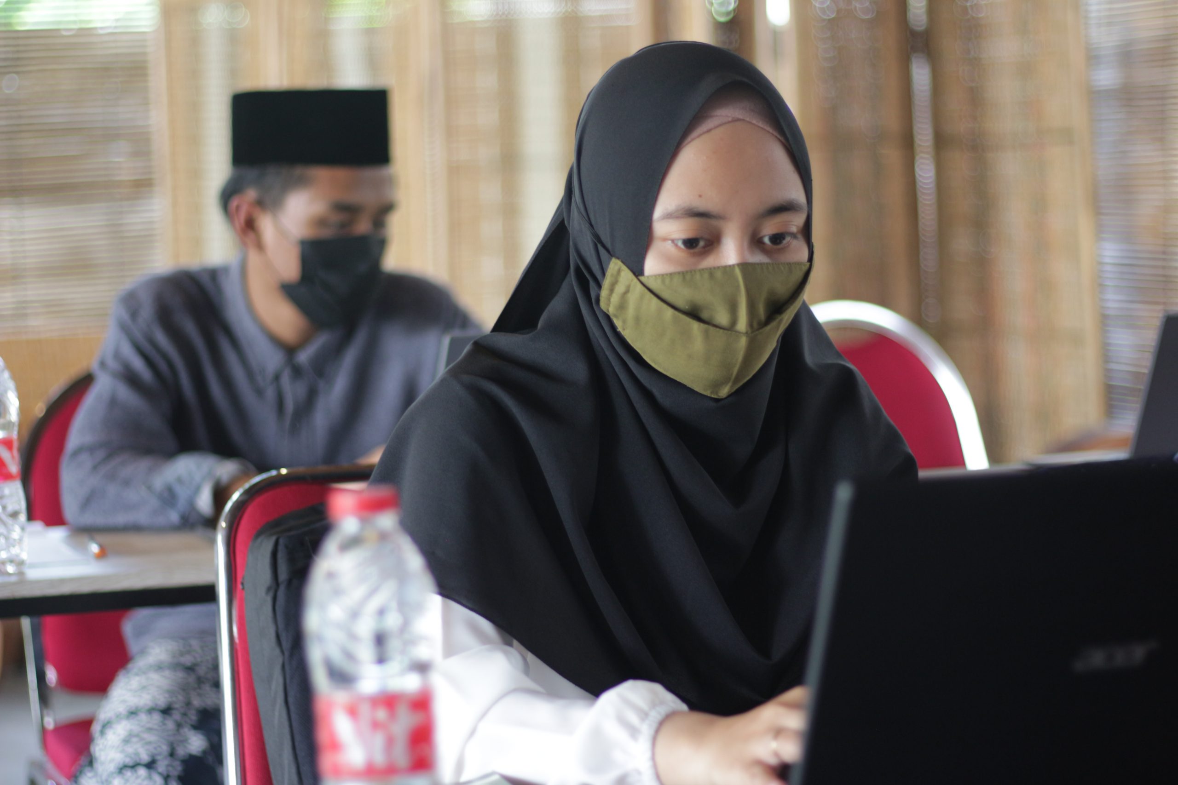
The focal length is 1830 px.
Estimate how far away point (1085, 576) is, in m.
1.016
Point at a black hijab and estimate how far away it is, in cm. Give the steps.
Location: (638, 447)
Edge pixels: (623, 61), (647, 678)
Size in the image = √((647 - 623)² + (678 - 61)²) = 617 px
Physical size ≈ 45.7 cm
Depth = focal length × physical size / size in the image = 1830 × 45.7 / 617 = 135.5 cm
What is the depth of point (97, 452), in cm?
192.8
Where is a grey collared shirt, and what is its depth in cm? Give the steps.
Location: (238, 393)
Edge pixels: (65, 453), (468, 319)
Size in the image = √((468 - 65)² + (453 - 319)²) = 425 px
Physical size ≈ 48.5 cm
Depth = focal length × physical size / size in the image = 1830 × 48.5 / 425 = 208.8 cm
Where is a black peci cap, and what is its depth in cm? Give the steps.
Location: (311, 127)
Edge pixels: (233, 128), (388, 126)
Size in the image = √((388 - 233)² + (128 - 126)²) = 155 px
Physical size ≈ 17.8 cm
Depth = focal length × physical size / size in the image = 1830 × 17.8 / 155 = 210.2 cm
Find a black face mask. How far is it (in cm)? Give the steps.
Location: (337, 278)
Edge pixels: (304, 313), (377, 236)
Size in the image = √((377 - 304)² + (313 - 236)²) = 106 px
Physical size ≈ 12.2 cm
Depth = focal length × physical size / size in the image = 1830 × 12.2 / 106 = 210.6 cm
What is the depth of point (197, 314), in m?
2.106
